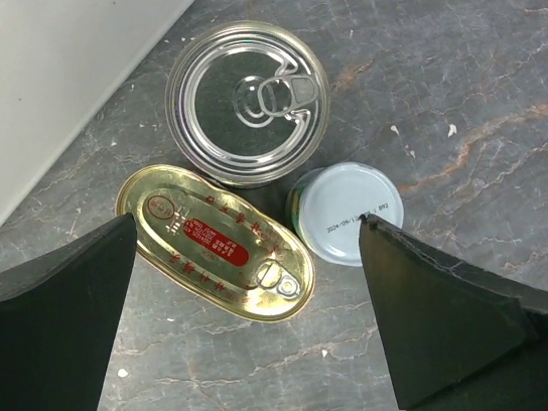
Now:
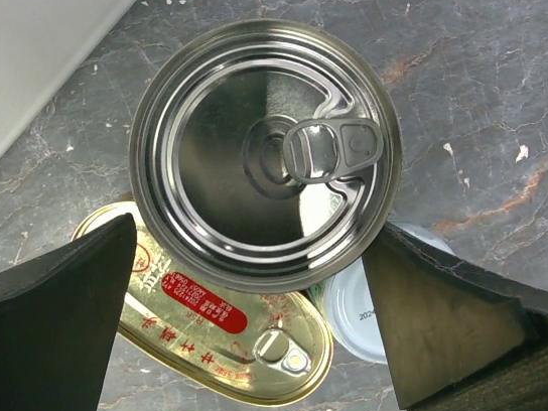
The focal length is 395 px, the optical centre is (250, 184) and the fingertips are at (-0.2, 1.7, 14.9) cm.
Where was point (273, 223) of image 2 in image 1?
[254, 142]
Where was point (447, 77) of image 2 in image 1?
[386, 77]
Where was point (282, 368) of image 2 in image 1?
[278, 292]
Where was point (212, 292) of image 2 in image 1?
[220, 233]
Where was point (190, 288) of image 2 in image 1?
[204, 231]
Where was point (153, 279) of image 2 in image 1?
[177, 224]
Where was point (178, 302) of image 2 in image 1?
[196, 242]
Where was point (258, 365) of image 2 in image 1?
[259, 290]
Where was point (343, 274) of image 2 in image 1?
[311, 197]
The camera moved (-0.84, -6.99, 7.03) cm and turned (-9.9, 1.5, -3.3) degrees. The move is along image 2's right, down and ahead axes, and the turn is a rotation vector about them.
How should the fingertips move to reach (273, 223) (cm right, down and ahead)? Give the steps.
In image 1: (254, 142)
Lens distortion: small
With the camera's turn undone = (254, 142) rotated by (9.9, -1.5, 3.3) degrees = (248, 71)
Parallax in y = 71 - 223 = -152 px
Pixels from centre = 71 - 184 = -113 px
Depth = (focal length * move down - pixels from centre * move ahead) / parallax = (395 * (-6.99) - (-113) * 7.03) / (-152) = (-2761.05 - (-794.39)) / (-152) = -1966.66 / (-152) = 12.9 cm
Right of the camera = (x - centre x) * depth / focal length = (273 - 250) * 12.9 / 395 = 0.8 cm
Down from the camera = (y - centre y) * depth / focal length = (223 - 184) * 12.9 / 395 = 1.3 cm
Offset = (right, down, depth) - fingertips = (0.8, 1.3, 12.9) - (-0.2, 1.7, 14.9) = (1.0, -0.4, -2.0) cm
Would the fingertips close on that exact spot? maybe
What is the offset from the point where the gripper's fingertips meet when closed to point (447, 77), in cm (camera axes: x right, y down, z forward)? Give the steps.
In image 1: (386, 77)
Lens distortion: small
With the camera's turn undone = (386, 77) rotated by (9.9, -1.5, 3.3) degrees = (391, 9)
Parallax in y = 9 - 77 = -68 px
Pixels from centre = 9 - 184 = -175 px
Depth = (focal length * move down - pixels from centre * move ahead) / parallax = (395 * (-6.99) - (-175) * 7.03) / (-68) = (-2761.05 - (-1230.25)) / (-68) = -1530.8 / (-68) = 22.5 cm
Right of the camera = (x - centre x) * depth / focal length = (447 - 250) * 22.5 / 395 = 11.2 cm
Down from the camera = (y - centre y) * depth / focal length = (77 - 184) * 22.5 / 395 = -6.1 cm
Offset = (right, down, depth) - fingertips = (11.2, -6.1, 22.5) - (-0.2, 1.7, 14.9) = (11.4, -7.8, 7.6) cm
Would the fingertips close on that exact spot? no
